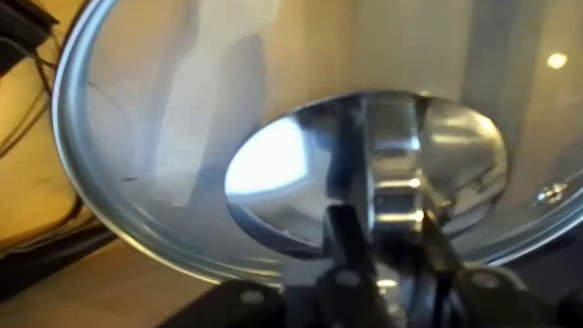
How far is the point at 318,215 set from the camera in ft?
0.610

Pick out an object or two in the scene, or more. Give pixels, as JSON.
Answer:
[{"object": "round clear-glass lid", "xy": [373, 61]}]

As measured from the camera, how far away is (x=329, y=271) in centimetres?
13.2

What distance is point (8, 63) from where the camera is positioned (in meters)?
0.298

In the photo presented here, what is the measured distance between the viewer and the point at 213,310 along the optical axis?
0.375 feet

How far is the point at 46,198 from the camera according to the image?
1.176 ft

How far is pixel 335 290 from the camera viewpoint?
4.87 inches

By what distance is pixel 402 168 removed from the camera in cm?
15.9

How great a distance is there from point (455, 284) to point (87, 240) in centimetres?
29.0

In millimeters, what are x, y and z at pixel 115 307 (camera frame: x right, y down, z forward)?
(-97, 79, 360)

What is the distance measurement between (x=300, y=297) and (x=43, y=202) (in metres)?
0.268

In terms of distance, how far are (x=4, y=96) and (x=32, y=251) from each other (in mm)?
95

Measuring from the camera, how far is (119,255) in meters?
0.389

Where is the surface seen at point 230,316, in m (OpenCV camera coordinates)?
(-0.010, 0.026, 0.112)
